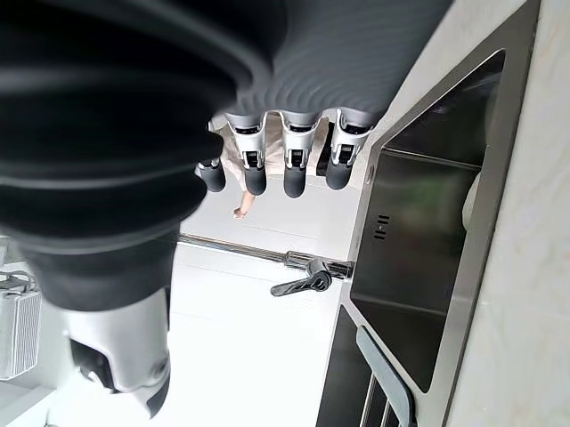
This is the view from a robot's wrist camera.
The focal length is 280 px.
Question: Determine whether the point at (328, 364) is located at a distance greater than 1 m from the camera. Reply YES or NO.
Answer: NO

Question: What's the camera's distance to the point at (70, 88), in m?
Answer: approximately 0.043 m

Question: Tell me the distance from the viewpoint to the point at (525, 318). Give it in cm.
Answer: approximately 15.8 cm

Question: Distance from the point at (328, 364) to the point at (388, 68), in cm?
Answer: approximately 61.3 cm

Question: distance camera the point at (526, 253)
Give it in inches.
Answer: approximately 6.5 in

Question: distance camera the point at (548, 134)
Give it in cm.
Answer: approximately 16.7 cm

